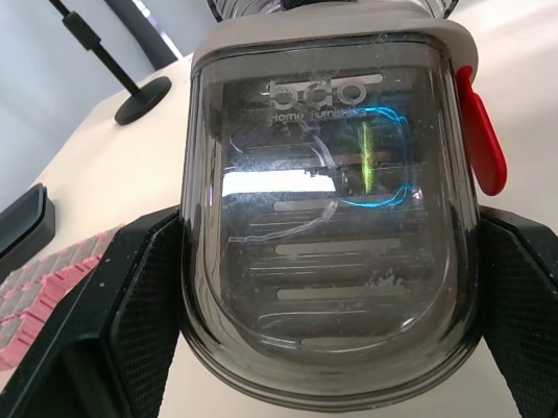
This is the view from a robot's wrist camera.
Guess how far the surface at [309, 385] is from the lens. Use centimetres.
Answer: Approximately 7.9 centimetres.
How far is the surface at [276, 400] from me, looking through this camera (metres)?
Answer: 0.082 metres from the camera.
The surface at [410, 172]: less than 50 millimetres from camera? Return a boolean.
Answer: False
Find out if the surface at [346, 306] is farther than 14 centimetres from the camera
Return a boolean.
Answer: False
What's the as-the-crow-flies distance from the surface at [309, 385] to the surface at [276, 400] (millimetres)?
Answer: It comes to 8 millimetres.
